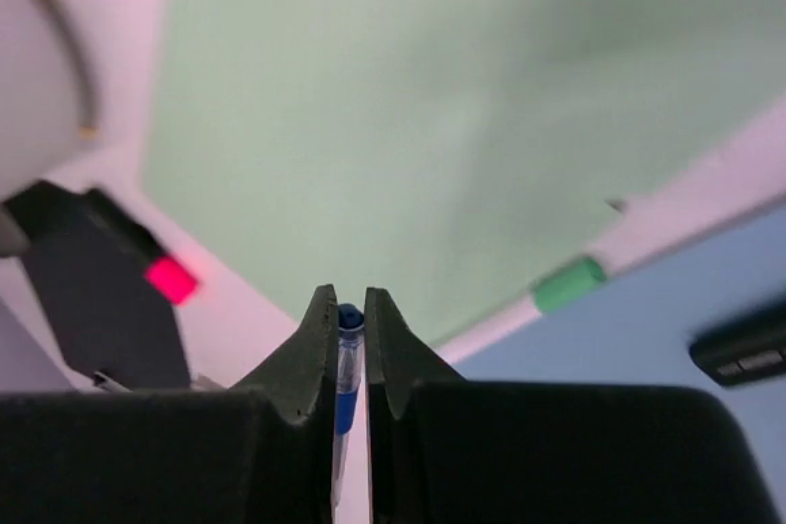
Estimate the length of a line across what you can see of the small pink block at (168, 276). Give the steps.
True span ≈ 3.3 cm
Endpoints: (153, 263), (188, 295)
Span in pixels = √((188 - 153)² + (295 - 263)²) = 47 px
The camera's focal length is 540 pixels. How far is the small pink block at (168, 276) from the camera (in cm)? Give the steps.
Distance from the camera = focal length · true span / span in pixels = 540 · 3.3 / 47 = 37.9 cm
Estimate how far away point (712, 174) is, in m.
0.178
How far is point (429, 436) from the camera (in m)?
0.035
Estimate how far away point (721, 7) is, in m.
0.151
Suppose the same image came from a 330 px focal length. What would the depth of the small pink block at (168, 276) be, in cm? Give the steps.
Distance from the camera = focal length · true span / span in pixels = 330 · 3.3 / 47 = 23.2 cm
